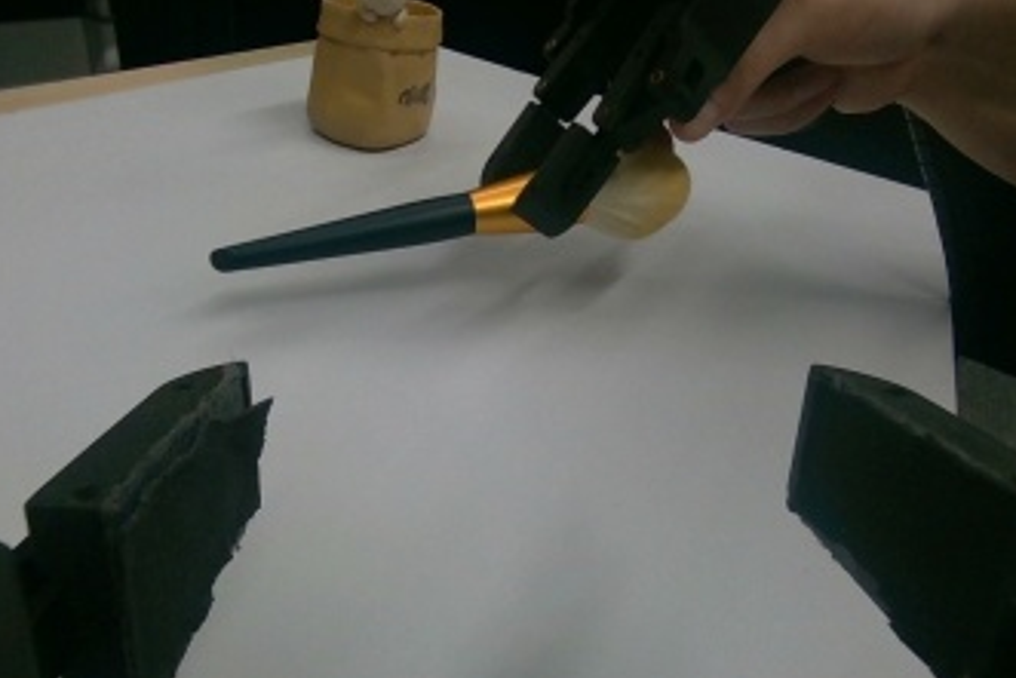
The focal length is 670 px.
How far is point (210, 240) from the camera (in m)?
0.302
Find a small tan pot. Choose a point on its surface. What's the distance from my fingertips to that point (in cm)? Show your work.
Where the fingertips would meet: pixel (523, 400), depth ≈ 11.4 cm
Small tan pot: pixel (372, 56), depth ≈ 38.1 cm
Ahead = object depth − fingertip depth = 38.1 − 11.4 = 26.7 cm
Right of the fingertips ≈ -6.3 cm
Down from the fingertips ≈ -17.9 cm
Distance = √(ahead² + right² + down²) = √(26.7² + (-6.3)² + (-17.9)²) = 32.8 cm
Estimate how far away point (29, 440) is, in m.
0.197
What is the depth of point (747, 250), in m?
0.385
